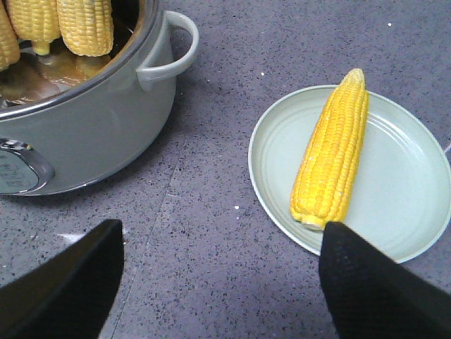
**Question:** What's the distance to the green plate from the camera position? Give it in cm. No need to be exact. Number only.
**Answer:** 34

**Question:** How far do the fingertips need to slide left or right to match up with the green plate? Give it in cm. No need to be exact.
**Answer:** right: 17

